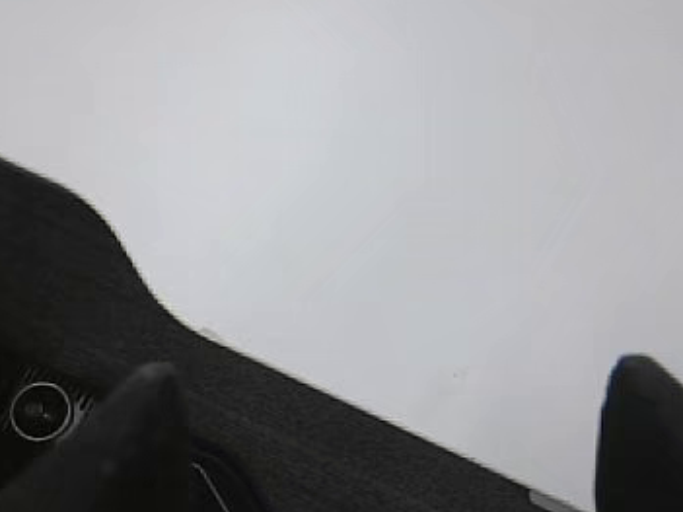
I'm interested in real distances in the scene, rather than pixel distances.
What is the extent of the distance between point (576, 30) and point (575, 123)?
3.3 cm

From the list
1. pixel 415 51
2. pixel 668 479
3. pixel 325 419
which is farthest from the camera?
pixel 325 419

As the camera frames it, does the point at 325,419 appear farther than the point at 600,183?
Yes

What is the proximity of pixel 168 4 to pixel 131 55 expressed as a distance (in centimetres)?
2.1

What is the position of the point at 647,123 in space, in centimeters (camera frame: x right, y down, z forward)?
(10.0, -4.3, 30.5)

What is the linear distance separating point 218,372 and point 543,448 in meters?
0.749

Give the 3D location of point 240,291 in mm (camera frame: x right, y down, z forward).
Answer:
(-31, 11, 298)

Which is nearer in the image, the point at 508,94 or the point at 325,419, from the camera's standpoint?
the point at 508,94

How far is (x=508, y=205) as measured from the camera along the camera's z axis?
0.301m

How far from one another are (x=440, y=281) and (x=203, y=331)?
0.074m

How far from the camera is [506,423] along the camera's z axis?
0.946 feet

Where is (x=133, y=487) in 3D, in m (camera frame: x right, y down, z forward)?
(-0.021, 0.023, 0.098)

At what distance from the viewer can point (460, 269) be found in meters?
0.298

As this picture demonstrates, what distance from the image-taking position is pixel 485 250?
29.9 cm

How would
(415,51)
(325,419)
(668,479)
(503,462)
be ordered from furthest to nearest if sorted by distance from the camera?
(325,419) → (415,51) → (503,462) → (668,479)

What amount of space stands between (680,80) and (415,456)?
73.1 cm

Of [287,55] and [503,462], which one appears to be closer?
[503,462]

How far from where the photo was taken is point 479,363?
292mm

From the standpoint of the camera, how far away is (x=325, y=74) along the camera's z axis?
1.022 feet

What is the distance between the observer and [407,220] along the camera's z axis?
30.1 cm

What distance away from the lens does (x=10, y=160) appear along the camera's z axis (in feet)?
1.014

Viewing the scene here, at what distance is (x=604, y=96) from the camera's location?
308 mm

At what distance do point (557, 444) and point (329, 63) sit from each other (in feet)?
0.463
